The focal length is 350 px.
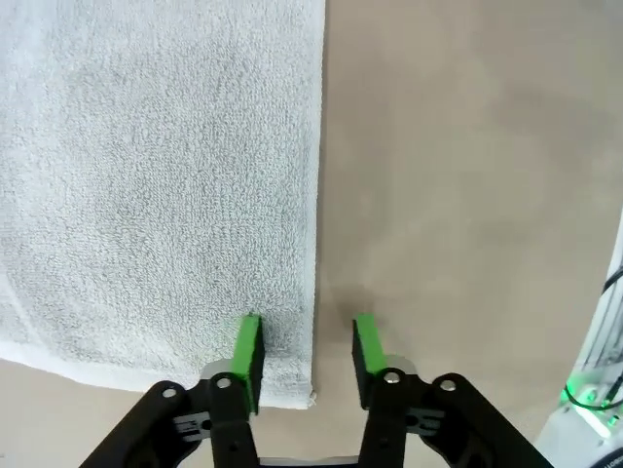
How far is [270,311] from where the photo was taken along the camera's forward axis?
15.6 centimetres

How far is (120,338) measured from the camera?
159 mm

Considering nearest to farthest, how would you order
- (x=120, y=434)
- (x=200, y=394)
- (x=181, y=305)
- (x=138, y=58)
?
(x=120, y=434) < (x=200, y=394) < (x=138, y=58) < (x=181, y=305)

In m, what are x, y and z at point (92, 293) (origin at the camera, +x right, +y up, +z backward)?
(-0.109, -0.027, -0.152)

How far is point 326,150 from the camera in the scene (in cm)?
13.6

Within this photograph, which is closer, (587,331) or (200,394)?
(200,394)

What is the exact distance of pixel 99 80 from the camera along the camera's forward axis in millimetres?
124

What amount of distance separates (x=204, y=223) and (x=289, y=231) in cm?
3.6

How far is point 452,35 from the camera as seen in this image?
0.403ft

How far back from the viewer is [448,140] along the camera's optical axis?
0.136m

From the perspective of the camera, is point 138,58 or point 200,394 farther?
point 138,58

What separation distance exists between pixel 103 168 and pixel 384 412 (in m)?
0.144

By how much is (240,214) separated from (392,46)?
0.092 metres

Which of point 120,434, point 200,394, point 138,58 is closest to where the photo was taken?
point 120,434

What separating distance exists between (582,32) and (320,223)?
0.170 meters

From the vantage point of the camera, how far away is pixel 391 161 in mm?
138

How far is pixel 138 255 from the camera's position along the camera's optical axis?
0.484 ft

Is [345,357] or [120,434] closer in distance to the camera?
[120,434]

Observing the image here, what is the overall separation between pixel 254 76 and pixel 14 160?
13.1 centimetres

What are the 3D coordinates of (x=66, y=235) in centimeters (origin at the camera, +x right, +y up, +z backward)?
(-11.8, 0.2, -14.3)

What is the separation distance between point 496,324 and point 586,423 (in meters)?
0.349

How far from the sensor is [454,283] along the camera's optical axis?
154 mm

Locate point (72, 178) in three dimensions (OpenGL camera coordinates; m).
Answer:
(-0.110, 0.028, -0.136)
